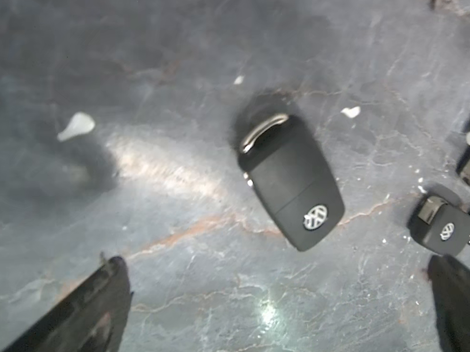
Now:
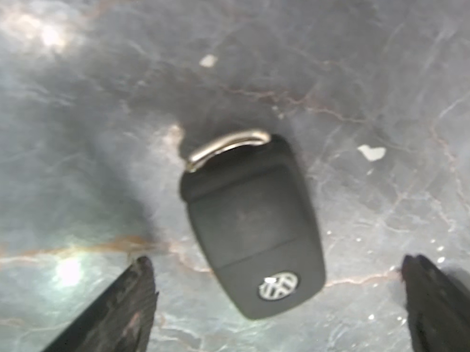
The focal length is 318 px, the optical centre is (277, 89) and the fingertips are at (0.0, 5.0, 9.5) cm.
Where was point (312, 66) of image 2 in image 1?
[300, 65]
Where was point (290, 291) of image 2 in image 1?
[323, 219]
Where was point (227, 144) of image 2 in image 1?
[263, 128]
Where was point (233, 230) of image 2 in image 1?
[279, 182]
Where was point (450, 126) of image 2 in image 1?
[396, 79]
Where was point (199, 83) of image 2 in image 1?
[236, 96]
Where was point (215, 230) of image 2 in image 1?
[268, 186]
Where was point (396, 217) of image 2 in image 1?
[380, 155]
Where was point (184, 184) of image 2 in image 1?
[242, 162]
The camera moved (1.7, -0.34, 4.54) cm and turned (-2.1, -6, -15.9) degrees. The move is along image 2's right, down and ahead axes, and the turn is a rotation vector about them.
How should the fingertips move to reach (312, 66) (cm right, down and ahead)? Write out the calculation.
Same point in image 1: (300, 65)
Lens distortion: small
Corrected for the turn = (300, 65) rotated by (2.1, 6, 15.9) degrees = (341, 65)
Shift in x = 341 - 312 = 29 px
Pixels from centre = 341 - 277 = 64 px
Depth = (focal length * move right - pixels from centre * move ahead) / shift = (318 * 1.7 - 64 * 4.54) / 29 = (540.6 - 290.56) / 29 = 250.04 / 29 = 8.6 cm
Right of the camera = (x - centre x) * depth / focal length = (312 - 277) * 8.6 / 318 = 0.9 cm
Down from the camera = (y - centre y) * depth / focal length = (66 - 89) * 8.6 / 318 = -0.6 cm
Offset = (right, down, depth) - fingertips = (0.9, -0.6, 8.6) - (0.0, 5.0, 9.5) = (0.9, -5.6, -0.9) cm
Between the fingers? no
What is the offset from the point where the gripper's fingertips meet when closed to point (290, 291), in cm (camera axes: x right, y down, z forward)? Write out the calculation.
Same point in image 1: (323, 219)
Lens distortion: small
Corrected for the turn = (323, 219) rotated by (2.1, 6, 15.9) degrees = (320, 220)
Shift in y = 220 - 291 = -71 px
Pixels from centre = 220 - 89 = 131 px
Depth = (focal length * move down - pixels from centre * move ahead) / shift = (318 * (-0.34) - 131 * 4.54) / (-71) = (-108.12 - 594.74) / (-71) = -702.86 / (-71) = 9.9 cm
Right of the camera: about 0.4 cm
Down from the camera: about 5.9 cm
Offset = (right, down, depth) - fingertips = (0.4, 5.9, 9.9) - (0.0, 5.0, 9.5) = (0.4, 0.9, 0.4) cm
Between the fingers? yes
